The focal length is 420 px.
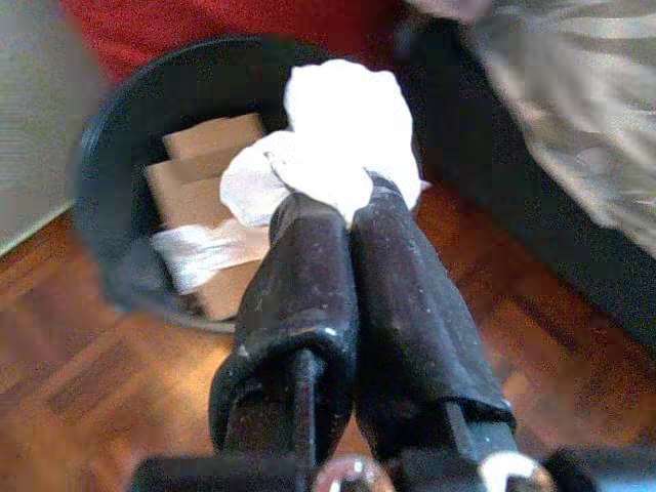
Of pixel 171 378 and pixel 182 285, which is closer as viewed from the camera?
pixel 182 285

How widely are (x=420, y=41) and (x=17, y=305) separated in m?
0.680

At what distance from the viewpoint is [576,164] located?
1.419ft

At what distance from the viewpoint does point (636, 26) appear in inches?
12.60

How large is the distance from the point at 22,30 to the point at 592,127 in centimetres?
58.7

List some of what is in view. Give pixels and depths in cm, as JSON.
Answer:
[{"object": "crumpled white tissue", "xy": [338, 139], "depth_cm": 9.0}]

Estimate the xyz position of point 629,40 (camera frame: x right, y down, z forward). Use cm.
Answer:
(24.5, -16.1, 32.8)

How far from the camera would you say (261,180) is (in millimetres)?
88

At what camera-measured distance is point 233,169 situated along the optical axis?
0.093 m

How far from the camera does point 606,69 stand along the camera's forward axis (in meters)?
0.351

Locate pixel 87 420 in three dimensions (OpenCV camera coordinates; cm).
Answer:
(-32.7, 24.9, 57.4)

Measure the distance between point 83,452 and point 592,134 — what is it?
0.721m

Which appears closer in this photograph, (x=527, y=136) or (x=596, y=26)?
(x=596, y=26)

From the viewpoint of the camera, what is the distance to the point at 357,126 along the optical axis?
0.096 metres

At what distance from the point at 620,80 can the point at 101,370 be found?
2.308 ft

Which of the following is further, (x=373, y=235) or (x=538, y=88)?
(x=538, y=88)

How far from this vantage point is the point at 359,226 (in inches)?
2.66

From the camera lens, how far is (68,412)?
578mm
